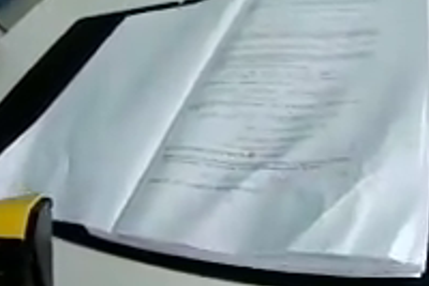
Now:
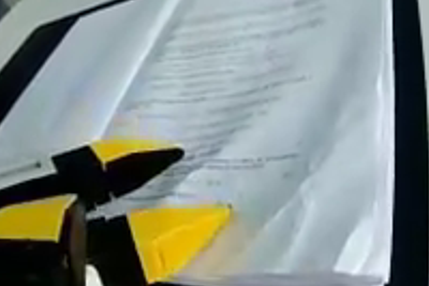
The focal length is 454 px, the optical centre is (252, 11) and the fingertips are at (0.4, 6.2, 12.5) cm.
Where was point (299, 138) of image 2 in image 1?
[352, 145]
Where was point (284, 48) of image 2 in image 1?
[337, 71]
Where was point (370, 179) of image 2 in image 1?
[416, 183]
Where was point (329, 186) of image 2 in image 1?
[382, 186]
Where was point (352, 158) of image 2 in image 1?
[402, 165]
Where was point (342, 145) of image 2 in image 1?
[392, 155]
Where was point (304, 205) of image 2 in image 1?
[359, 202]
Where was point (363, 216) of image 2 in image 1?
[411, 213]
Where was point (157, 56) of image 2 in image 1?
[219, 63]
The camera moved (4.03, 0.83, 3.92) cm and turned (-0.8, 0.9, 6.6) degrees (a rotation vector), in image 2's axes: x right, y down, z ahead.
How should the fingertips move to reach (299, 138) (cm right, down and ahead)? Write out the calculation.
Match in image 1: (352, 145)
Lens distortion: too large to triangulate
Depth ≈ 20.5 cm
Right of the camera ≈ 2.2 cm
Down from the camera ≈ 5.9 cm
Offset = (right, down, depth) - fingertips = (2.2, 5.9, 20.5) - (0.4, 6.2, 12.5) = (1.8, -0.3, 8.0) cm
If I closed now, would that point be between the fingertips? no
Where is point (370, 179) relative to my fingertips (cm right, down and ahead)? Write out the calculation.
Match in image 1: (416, 183)
Lens distortion: too large to triangulate
Depth ≈ 17.0 cm
Right of the camera ≈ 4.7 cm
Down from the camera ≈ 6.8 cm
Offset = (right, down, depth) - fingertips = (4.7, 6.8, 17.0) - (0.4, 6.2, 12.5) = (4.3, 0.6, 4.5) cm
If I closed now, would that point be between the fingertips? no
